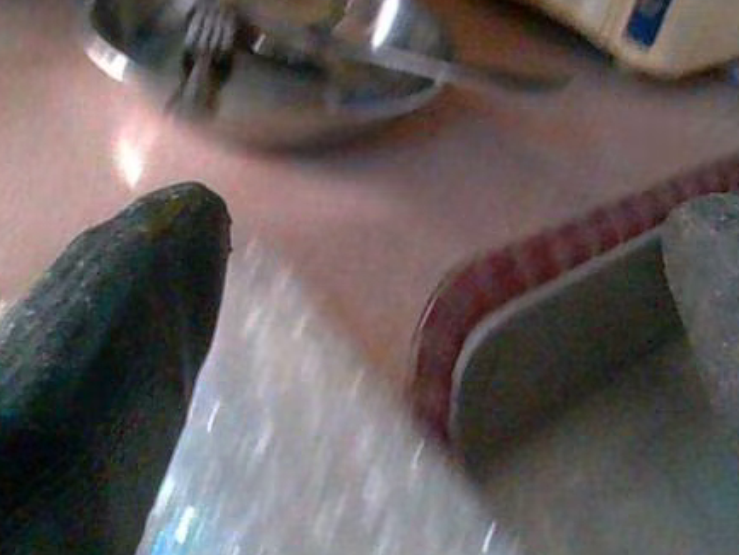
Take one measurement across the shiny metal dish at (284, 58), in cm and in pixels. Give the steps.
Actual size ≈ 14.2 cm
Endpoints: (86, 26), (438, 84)
Size in the image = √((438 − 86)² + (84 − 26)²) = 357 px
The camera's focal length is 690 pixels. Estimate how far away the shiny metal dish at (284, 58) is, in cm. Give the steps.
Distance = focal length × actual size / size in the image = 690 × 14.2 / 357 = 27.4 cm
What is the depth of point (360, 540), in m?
0.123
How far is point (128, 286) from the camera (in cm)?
6.9
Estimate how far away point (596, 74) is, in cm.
39.2
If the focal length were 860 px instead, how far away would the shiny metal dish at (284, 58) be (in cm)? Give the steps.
Distance = focal length × actual size / size in the image = 860 × 14.2 / 357 = 34.2 cm
